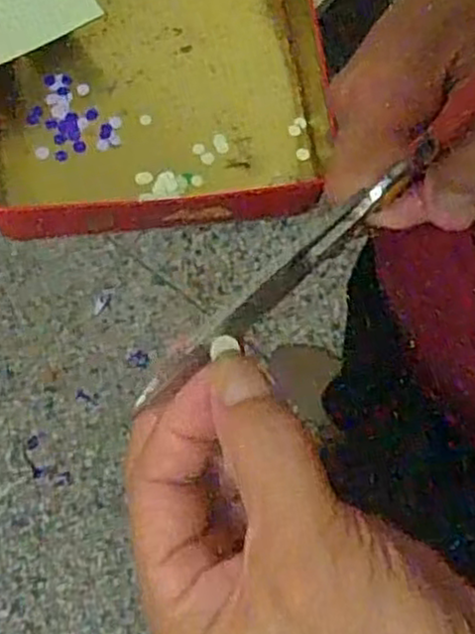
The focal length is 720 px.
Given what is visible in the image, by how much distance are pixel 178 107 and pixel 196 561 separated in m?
0.378

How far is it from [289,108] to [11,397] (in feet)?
2.585

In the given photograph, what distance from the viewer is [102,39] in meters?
0.521

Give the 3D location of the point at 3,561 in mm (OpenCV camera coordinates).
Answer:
(-348, 347, 1092)

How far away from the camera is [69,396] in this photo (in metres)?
1.159

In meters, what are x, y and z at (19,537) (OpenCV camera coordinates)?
(-0.329, 0.317, 1.104)

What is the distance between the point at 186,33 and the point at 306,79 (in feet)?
0.331

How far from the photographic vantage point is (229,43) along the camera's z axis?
54.1cm

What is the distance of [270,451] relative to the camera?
204 mm

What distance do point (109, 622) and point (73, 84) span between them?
0.837 m

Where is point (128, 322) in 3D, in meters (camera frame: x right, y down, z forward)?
(-0.185, 0.004, 1.196)

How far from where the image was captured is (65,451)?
114.3 centimetres

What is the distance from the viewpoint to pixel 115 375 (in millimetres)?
1173

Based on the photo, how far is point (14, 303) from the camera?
1179 millimetres

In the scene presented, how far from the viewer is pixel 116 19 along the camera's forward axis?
527mm

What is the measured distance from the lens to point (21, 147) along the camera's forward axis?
19.42 inches

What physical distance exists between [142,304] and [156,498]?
0.992 meters

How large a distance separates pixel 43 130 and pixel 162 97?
93 mm
